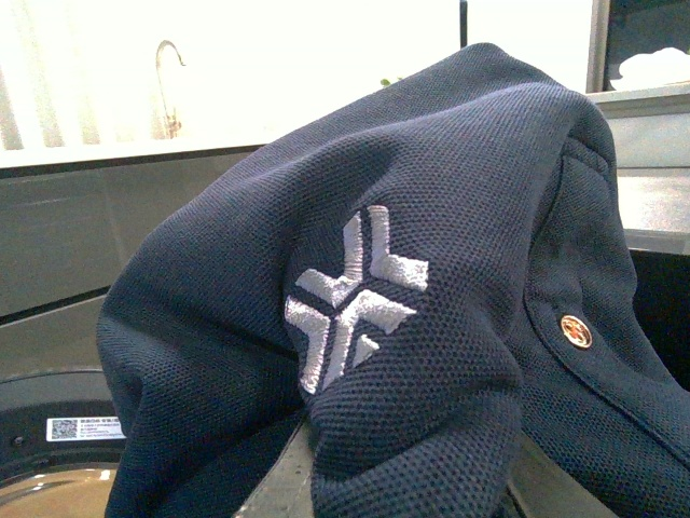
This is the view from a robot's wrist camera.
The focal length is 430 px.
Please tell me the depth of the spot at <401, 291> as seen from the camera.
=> approx. 66 mm
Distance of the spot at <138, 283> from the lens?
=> approx. 100 mm
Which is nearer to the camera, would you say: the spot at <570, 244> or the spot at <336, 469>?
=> the spot at <336, 469>
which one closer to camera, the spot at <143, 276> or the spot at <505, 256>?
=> the spot at <505, 256>
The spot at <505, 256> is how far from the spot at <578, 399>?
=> approx. 50 mm
